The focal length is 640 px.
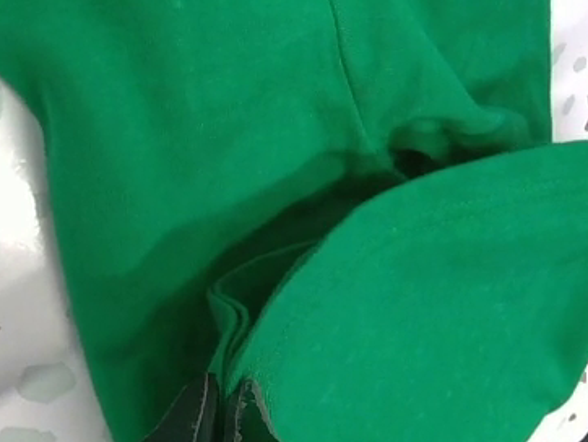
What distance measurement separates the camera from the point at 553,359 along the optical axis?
302 millimetres

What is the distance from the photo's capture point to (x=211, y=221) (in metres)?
0.17

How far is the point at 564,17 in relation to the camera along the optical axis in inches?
11.44

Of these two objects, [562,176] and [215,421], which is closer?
[215,421]

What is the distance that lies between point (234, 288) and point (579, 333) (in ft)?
0.66

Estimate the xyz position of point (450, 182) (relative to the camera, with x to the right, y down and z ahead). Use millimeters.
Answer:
(47, -11, 198)

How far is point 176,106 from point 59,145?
2.9 centimetres

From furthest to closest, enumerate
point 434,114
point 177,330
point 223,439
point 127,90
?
1. point 434,114
2. point 177,330
3. point 127,90
4. point 223,439

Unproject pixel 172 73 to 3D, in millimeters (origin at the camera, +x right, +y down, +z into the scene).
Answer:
(-28, -34, 150)

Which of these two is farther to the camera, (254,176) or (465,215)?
(465,215)

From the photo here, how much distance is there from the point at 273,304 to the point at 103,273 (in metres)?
0.04

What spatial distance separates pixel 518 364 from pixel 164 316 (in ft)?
0.60

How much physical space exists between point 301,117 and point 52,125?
0.228ft

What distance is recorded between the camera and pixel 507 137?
23.7 centimetres

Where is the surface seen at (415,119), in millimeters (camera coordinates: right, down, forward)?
(36, -30, 197)

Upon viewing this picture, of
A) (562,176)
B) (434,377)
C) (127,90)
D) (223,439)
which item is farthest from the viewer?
(434,377)

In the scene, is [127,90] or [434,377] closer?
[127,90]

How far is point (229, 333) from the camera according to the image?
154mm

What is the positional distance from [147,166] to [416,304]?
113 mm

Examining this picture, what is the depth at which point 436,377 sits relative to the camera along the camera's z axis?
247 millimetres

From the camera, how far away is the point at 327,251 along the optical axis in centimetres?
17.8

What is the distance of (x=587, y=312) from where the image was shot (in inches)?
11.62

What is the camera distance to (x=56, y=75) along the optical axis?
0.14 meters
